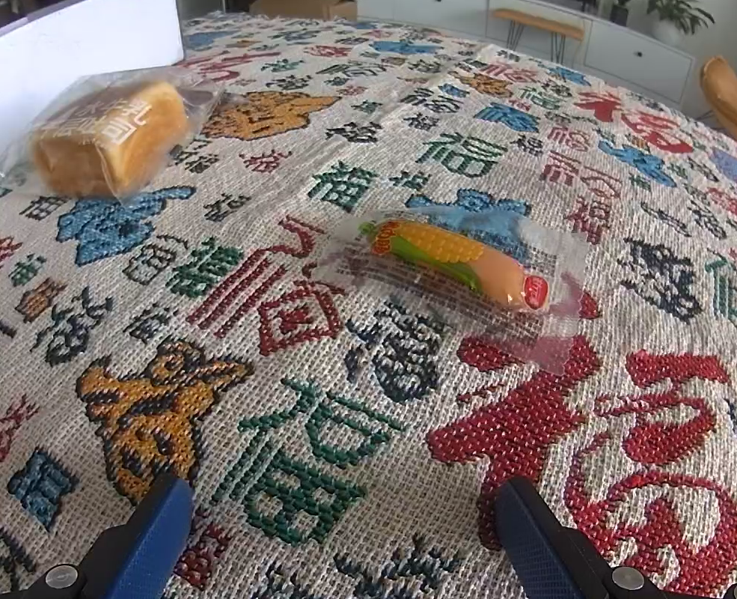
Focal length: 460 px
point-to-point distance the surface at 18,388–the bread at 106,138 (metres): 0.127
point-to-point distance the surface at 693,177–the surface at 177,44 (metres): 0.481
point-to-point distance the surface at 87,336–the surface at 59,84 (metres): 0.292
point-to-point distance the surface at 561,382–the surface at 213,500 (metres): 0.114
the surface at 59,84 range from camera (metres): 0.295
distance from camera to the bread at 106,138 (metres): 0.191
